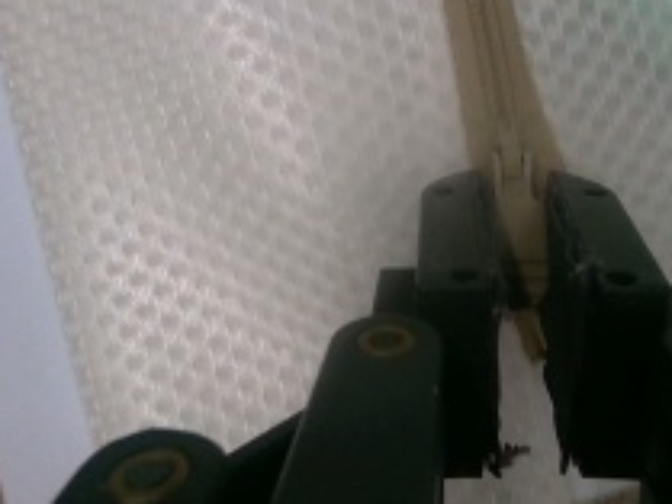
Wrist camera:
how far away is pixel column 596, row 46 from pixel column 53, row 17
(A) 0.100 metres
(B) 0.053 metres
(A)
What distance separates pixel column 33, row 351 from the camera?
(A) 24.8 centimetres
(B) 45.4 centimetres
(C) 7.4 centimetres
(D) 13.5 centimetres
(D)
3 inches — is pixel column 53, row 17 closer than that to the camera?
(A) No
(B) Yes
(A)
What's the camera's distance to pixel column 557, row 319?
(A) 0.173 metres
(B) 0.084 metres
(B)
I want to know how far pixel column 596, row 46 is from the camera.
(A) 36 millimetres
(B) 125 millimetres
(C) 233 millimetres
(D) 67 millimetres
(B)
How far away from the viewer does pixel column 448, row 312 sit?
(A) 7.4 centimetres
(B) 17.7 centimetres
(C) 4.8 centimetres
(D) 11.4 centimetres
(A)
